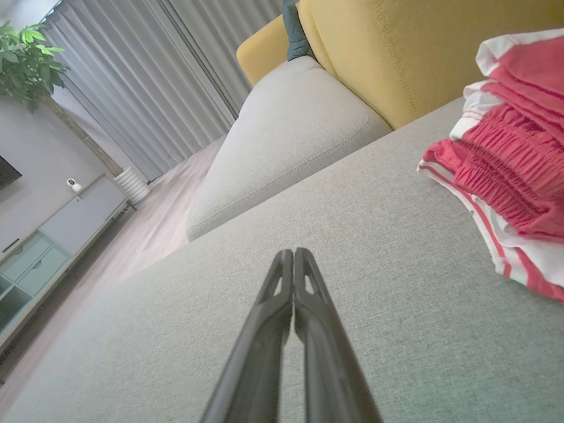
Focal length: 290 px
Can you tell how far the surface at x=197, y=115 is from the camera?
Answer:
12 ft
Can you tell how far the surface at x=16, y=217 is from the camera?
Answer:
8 ft
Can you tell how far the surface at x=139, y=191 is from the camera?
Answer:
11 ft
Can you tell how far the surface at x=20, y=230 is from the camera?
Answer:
8 ft
